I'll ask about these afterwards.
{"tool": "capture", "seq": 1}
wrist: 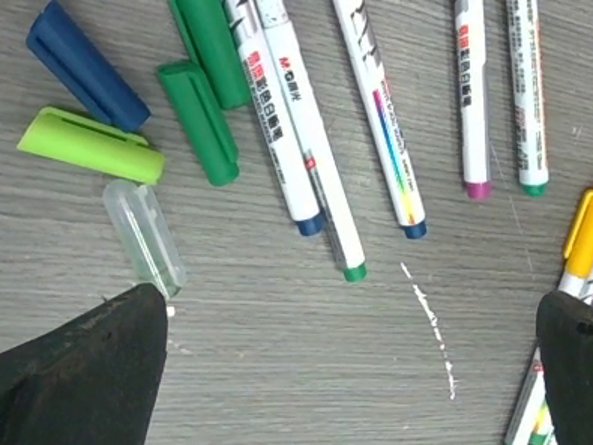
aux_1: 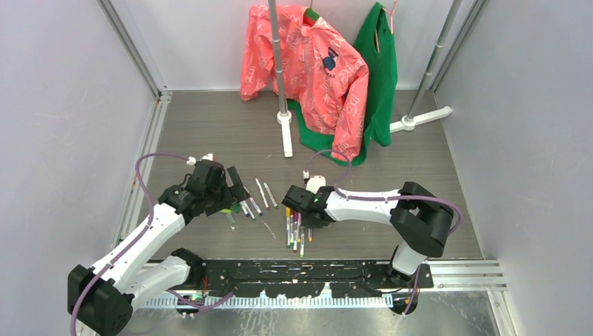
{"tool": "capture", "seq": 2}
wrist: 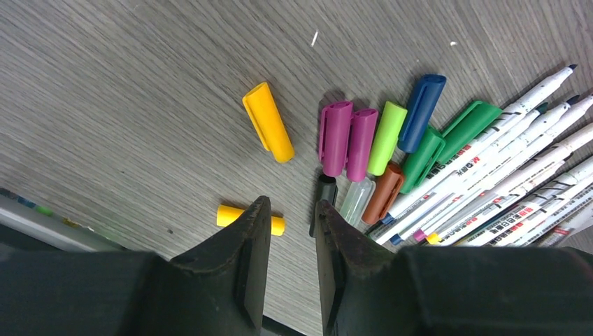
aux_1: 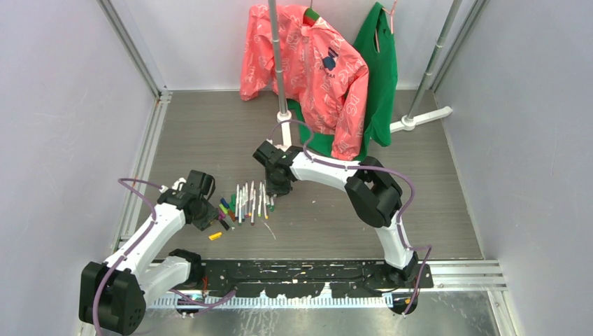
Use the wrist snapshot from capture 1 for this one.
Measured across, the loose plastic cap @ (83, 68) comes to 1.5 cm.
